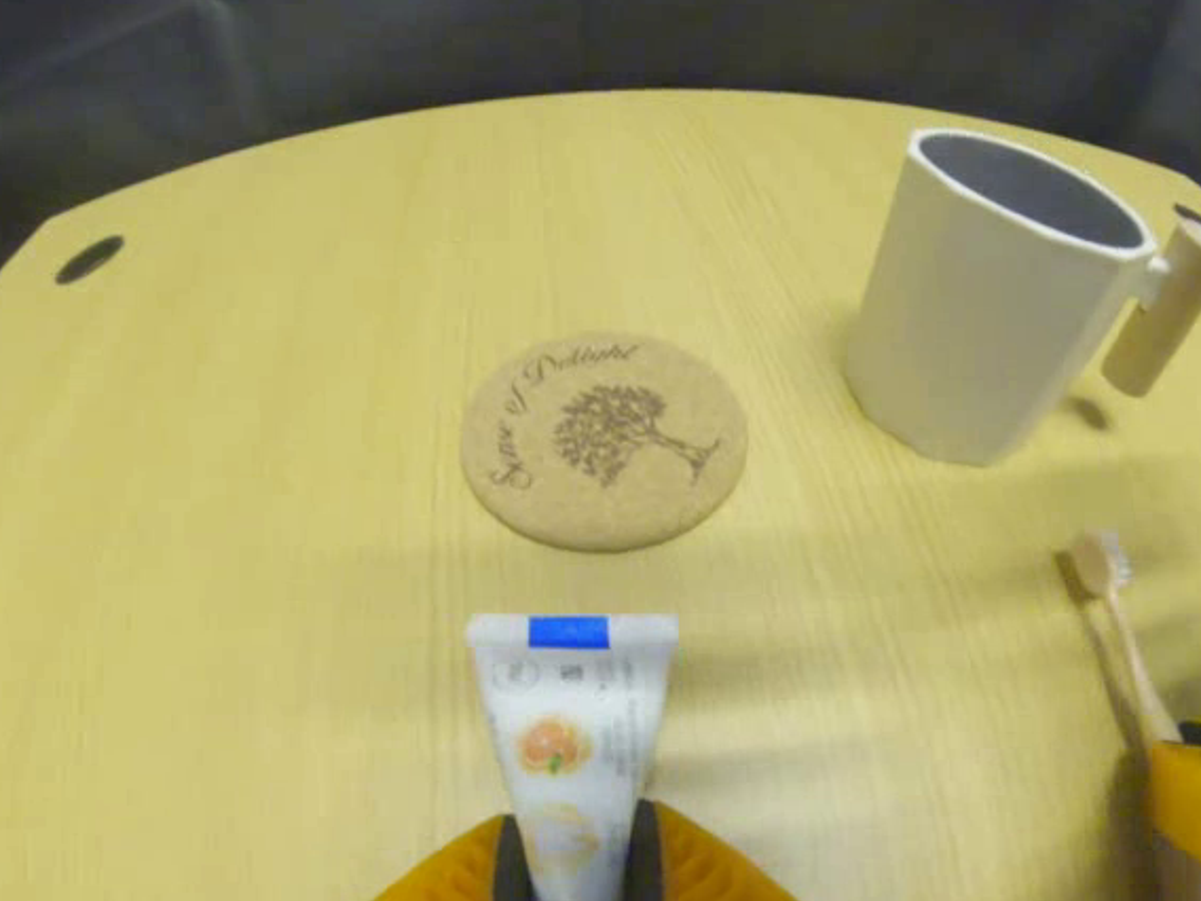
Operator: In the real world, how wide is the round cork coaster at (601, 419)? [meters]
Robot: Best guess: 0.096 meters.
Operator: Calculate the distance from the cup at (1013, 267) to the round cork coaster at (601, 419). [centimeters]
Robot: I'd say 14.6 centimeters.
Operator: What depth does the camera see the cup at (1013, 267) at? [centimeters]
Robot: Around 14.4 centimeters.
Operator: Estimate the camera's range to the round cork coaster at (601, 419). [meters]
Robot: Somewhere near 0.229 meters.
